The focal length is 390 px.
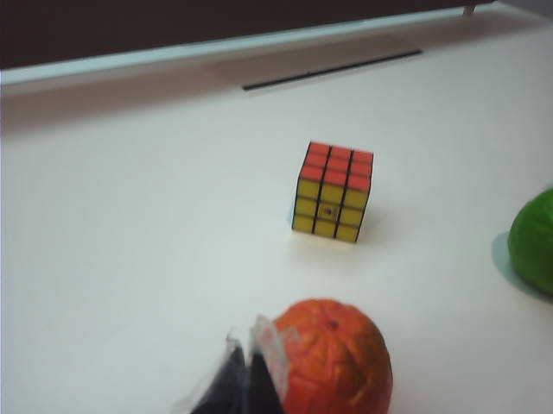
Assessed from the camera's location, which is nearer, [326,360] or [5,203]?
[326,360]

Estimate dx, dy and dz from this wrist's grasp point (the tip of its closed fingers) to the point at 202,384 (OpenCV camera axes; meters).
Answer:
(-0.039, 0.068, 0.142)

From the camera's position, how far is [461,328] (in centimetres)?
28.1

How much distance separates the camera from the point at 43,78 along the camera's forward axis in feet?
1.668

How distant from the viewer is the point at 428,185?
40.7 cm

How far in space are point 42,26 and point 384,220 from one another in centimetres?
45.3

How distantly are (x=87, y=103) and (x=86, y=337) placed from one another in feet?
1.051

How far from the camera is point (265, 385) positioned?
3.22 inches

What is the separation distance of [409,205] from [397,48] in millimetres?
439

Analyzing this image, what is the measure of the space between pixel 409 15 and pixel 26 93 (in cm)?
72.2

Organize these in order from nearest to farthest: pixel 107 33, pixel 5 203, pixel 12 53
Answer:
pixel 5 203
pixel 12 53
pixel 107 33

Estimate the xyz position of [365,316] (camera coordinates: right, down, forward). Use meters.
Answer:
(0.044, 0.058, 0.209)

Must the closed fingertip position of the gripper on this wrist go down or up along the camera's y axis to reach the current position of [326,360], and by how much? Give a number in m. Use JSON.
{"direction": "down", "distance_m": 0.033}

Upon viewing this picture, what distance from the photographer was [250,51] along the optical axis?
25.17 inches

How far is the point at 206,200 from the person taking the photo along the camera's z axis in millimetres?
361

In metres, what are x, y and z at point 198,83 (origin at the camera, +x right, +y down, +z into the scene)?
(-0.117, -0.171, 0.538)

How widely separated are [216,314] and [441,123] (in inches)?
15.35

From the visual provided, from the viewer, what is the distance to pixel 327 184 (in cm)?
30.3

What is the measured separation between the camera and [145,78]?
1.750ft

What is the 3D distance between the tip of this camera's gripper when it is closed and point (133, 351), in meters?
0.184

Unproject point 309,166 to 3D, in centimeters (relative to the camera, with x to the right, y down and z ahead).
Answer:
(2.1, -3.4, 31.5)

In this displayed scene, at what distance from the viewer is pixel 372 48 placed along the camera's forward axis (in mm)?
695

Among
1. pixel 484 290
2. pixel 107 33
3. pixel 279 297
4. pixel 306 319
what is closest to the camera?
pixel 306 319

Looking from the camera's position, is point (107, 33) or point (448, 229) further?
point (107, 33)

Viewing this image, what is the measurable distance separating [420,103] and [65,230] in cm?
46.3

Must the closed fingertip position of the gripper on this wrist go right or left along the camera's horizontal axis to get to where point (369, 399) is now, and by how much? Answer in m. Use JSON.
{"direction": "right", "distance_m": 0.049}

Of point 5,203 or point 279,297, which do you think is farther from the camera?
point 5,203
